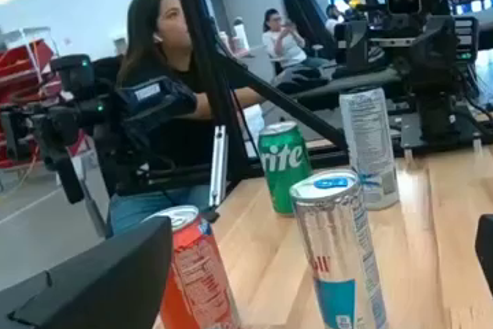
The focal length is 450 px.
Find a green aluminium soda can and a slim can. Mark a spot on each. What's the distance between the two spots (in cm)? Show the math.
Green aluminium soda can: at (284, 158), depth ≈ 59.5 cm
Slim can: at (329, 200), depth ≈ 31.5 cm
Offset across the image ≈ 4.4 cm
Depth offset = 59.5 − 31.5 = 28.0 cm
Total distance = √(offset across the image² + depth offset²) = √(4.4² + 28.0²) = 28.3 cm
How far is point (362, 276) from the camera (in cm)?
33.6
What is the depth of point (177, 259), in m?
0.354
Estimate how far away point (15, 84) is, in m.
4.585
